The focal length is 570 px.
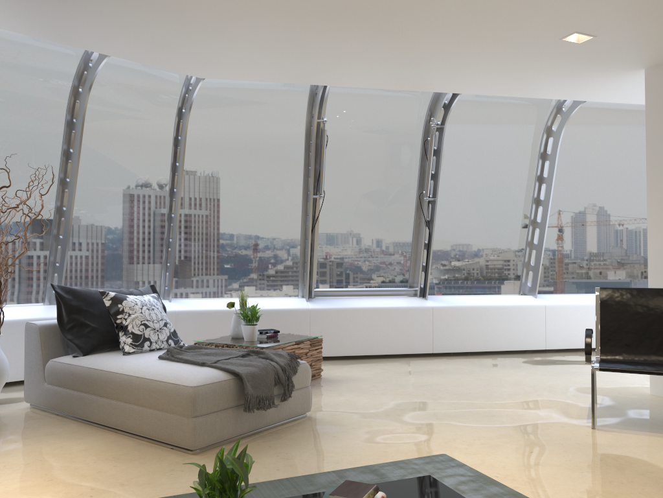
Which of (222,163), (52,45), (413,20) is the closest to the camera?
(413,20)

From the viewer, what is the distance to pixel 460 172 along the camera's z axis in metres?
7.31

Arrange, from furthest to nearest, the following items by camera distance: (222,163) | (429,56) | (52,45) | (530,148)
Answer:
(530,148) > (222,163) > (52,45) > (429,56)

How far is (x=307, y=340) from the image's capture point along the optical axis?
5.69 m

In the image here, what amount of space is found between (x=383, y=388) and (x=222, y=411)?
2.08 metres

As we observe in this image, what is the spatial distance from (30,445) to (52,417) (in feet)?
2.30

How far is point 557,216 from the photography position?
25.3 feet

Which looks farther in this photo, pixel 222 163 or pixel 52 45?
pixel 222 163

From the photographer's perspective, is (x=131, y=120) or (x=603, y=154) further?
(x=603, y=154)

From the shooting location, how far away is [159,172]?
6538 millimetres

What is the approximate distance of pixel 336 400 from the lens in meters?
4.86

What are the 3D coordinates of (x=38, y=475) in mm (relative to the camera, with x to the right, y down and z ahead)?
(-1596, 1233, 3127)

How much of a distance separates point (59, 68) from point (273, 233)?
289 cm

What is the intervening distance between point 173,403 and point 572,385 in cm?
380

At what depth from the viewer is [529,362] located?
6.77m

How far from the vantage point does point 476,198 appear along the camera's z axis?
744cm

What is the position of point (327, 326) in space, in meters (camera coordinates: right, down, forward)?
(-0.05, 0.92, 6.86)

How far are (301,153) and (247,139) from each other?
0.66m

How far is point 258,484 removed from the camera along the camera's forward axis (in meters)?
2.96

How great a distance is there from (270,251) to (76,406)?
333cm

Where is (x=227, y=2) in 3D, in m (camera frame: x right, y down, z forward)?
(-0.70, -1.65, 3.85)

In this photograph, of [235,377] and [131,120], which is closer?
[235,377]

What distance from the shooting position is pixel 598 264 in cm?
804
